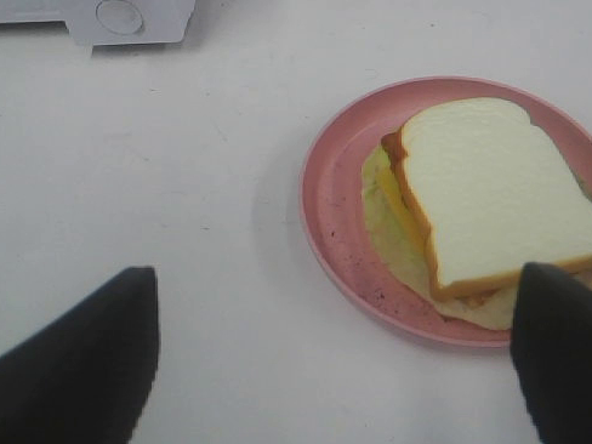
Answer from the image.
### Does the sandwich @ [472, 193] sit on the left-hand side of the gripper in this picture?
no

### Compute the lateral displacement of the round button @ [119, 16] from the center of the fingertips.
6.6 inches to the left

### How far must the fingertips go to be at the pink plate @ [331, 205]?
11.6 inches

### How far must the jaws travel forward to reach the level of the round button @ [119, 16]?
16.0 inches

### How far is the sandwich @ [472, 193] from me, looking through this camera?
14.4 inches

